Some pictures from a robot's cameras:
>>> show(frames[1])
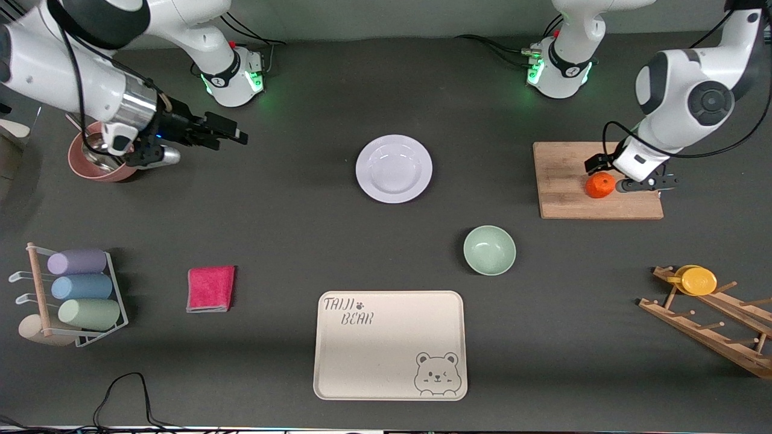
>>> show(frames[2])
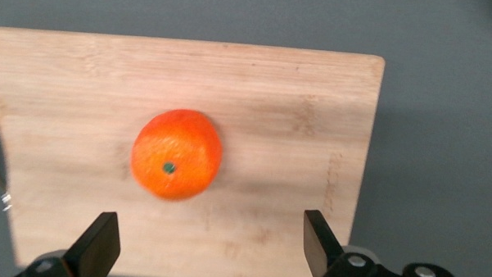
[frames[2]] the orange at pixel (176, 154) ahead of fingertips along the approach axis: 6.1 centimeters.
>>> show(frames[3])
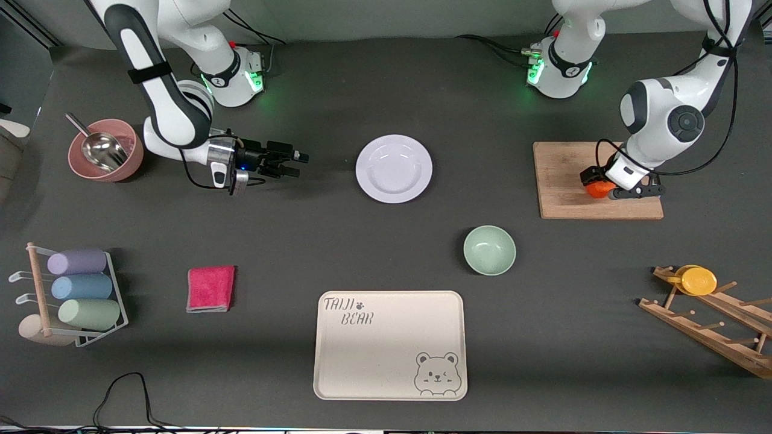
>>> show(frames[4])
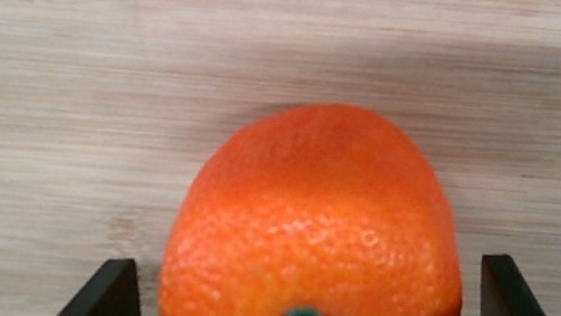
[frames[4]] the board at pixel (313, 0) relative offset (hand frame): Right: 0.1 centimeters, up: 8.1 centimeters, back: 0.4 centimeters.
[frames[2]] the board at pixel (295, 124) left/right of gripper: Right.
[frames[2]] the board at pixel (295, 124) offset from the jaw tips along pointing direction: 10.8 centimeters.
